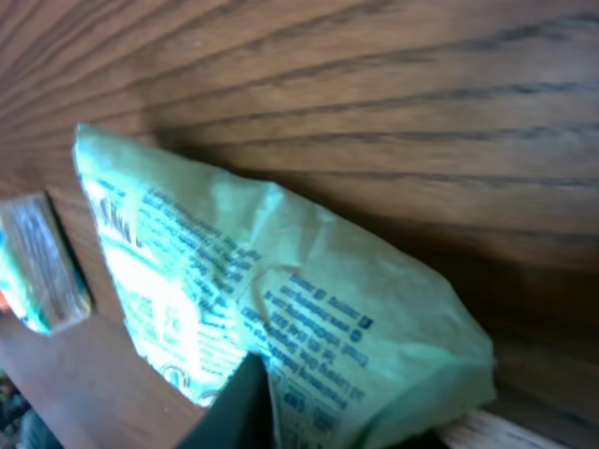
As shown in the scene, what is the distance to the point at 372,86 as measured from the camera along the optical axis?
2.97 inches

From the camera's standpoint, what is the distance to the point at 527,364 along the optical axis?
0.07 meters

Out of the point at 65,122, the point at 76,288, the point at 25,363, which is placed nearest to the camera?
the point at 65,122

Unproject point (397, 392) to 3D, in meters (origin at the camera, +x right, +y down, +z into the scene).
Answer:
(0.015, 0.026, 0.061)

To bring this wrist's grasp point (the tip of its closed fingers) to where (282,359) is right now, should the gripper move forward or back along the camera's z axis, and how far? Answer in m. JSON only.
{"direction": "back", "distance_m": 0.024}

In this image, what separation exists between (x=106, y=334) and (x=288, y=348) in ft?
0.69

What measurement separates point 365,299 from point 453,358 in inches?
0.66

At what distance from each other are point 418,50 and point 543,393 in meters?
0.07

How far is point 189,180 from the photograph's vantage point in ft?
0.32

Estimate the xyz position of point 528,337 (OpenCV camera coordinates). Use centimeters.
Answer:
(4.2, 2.1, 7.1)

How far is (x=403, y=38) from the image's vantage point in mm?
68

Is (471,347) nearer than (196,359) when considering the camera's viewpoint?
Yes

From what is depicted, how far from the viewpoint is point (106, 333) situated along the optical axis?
244 mm

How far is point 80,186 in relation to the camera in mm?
190

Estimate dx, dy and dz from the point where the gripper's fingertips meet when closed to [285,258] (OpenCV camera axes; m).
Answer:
(-0.009, -0.028, -0.017)

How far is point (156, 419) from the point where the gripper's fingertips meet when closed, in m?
0.18

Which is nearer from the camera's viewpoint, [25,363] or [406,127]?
[406,127]

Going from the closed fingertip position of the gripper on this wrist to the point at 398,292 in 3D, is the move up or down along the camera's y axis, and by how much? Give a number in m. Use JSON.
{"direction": "up", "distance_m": 0.023}

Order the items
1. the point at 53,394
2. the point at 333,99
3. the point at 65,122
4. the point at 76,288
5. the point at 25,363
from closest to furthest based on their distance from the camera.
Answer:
1. the point at 333,99
2. the point at 65,122
3. the point at 76,288
4. the point at 53,394
5. the point at 25,363

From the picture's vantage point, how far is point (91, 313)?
249 millimetres

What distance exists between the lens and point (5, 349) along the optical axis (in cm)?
60.3

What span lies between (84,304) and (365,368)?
21.6 cm

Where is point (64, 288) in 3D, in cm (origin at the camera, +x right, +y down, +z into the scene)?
(-12.7, 3.5, 22.7)

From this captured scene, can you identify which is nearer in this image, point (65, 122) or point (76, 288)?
point (65, 122)

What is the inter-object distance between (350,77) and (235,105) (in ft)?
0.12

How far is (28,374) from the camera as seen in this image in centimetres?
54.2
